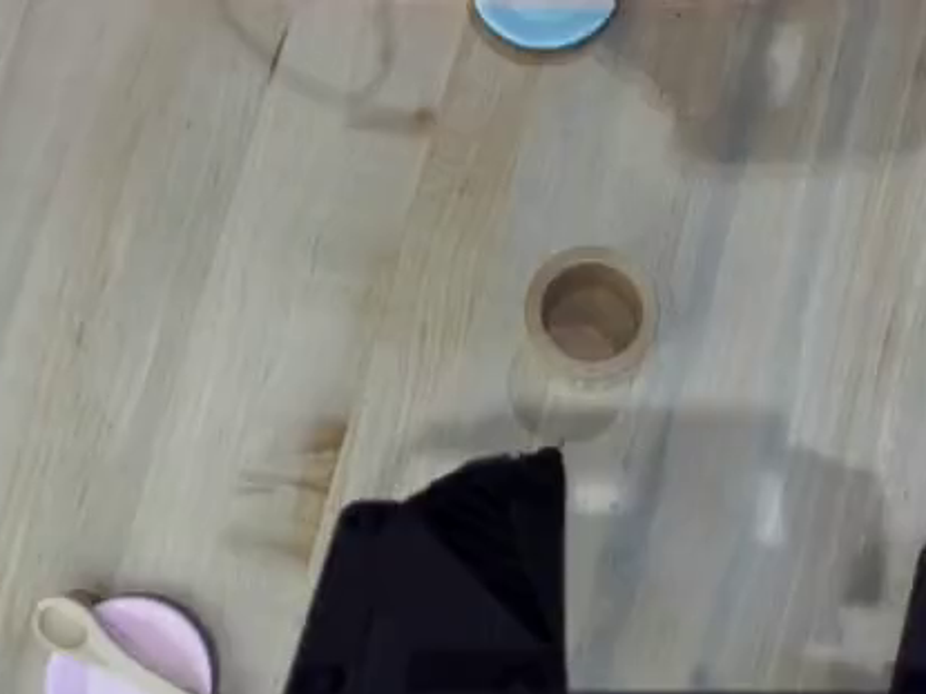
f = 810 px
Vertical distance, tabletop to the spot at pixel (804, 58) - 0.0 centimetres
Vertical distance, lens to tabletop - 39.9 centimetres
